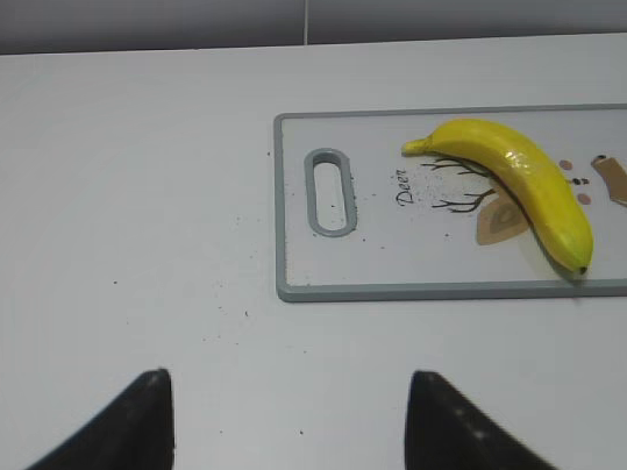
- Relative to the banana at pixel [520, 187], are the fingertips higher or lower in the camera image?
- lower
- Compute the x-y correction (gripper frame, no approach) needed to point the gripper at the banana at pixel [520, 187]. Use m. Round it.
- right: 0.19 m / down: 0.03 m
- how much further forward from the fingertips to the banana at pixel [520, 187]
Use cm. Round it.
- 35 cm
